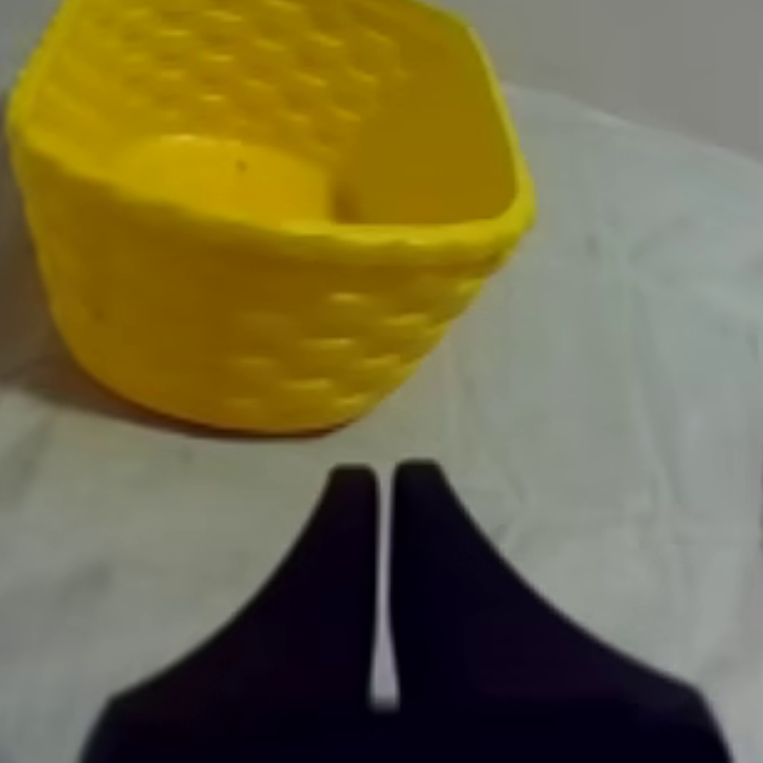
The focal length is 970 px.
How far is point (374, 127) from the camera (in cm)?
50.2
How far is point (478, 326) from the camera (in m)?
0.47
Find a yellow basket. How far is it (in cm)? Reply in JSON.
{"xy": [269, 160], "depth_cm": 51.6}
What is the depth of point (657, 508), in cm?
40.1
